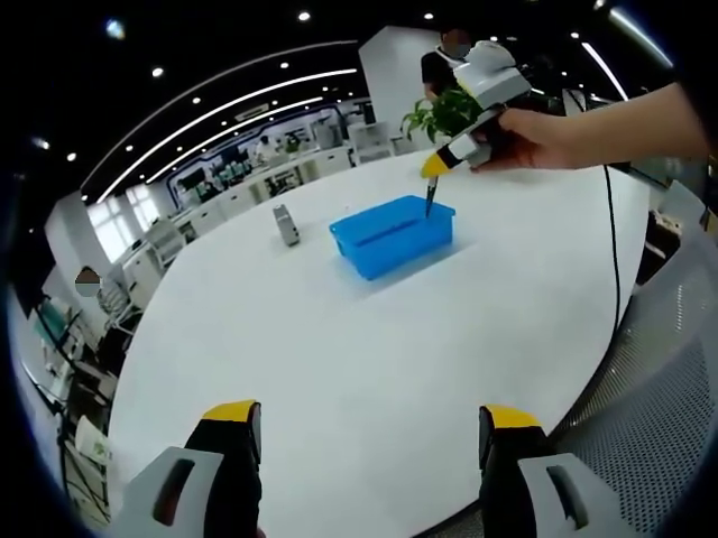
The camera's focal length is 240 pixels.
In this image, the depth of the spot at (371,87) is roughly 2.661 meters.
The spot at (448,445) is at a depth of 0.148 meters.
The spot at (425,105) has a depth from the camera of 2.252 meters.
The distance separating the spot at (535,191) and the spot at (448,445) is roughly 0.620 meters.
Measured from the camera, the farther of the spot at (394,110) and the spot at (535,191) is the spot at (394,110).
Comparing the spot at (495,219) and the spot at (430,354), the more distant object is the spot at (495,219).
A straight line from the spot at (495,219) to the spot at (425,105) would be 2.913 meters long.
